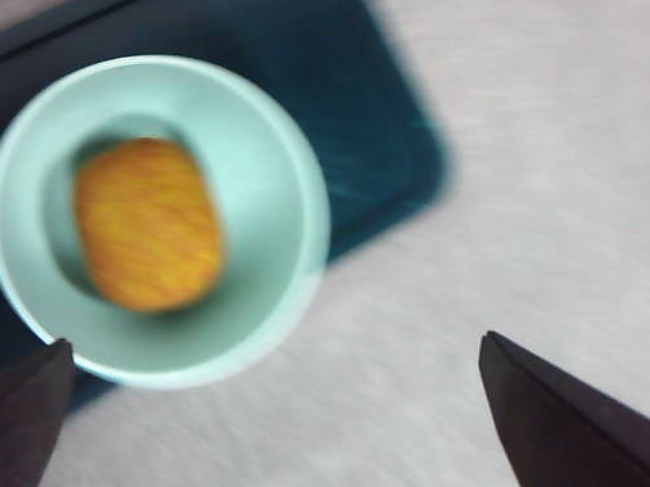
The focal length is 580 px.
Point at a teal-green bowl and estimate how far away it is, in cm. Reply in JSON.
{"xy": [283, 159], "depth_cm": 23.2}
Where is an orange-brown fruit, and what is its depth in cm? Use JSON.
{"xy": [148, 224], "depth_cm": 22.6}
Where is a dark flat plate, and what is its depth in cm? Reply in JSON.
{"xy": [347, 57], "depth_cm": 28.9}
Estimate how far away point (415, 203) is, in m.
0.29
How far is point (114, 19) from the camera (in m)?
0.27
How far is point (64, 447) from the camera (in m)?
0.26
